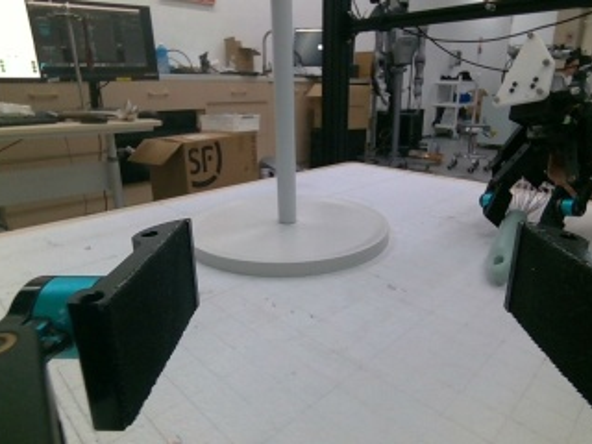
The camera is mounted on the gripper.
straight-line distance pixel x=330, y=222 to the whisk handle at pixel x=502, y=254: 17 centimeters
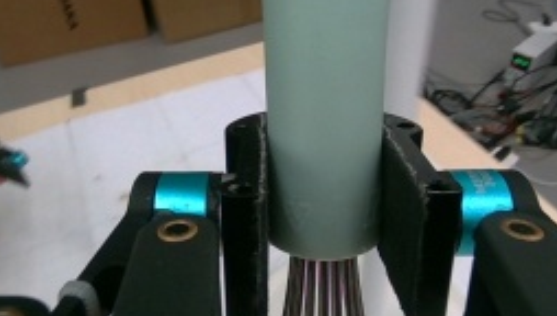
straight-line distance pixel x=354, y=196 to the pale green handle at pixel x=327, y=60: 3 centimeters
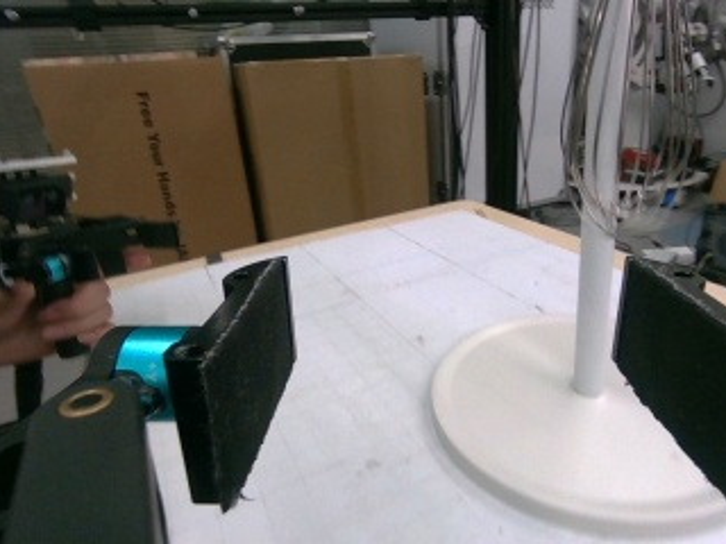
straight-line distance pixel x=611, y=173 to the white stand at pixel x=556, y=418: 15 centimeters
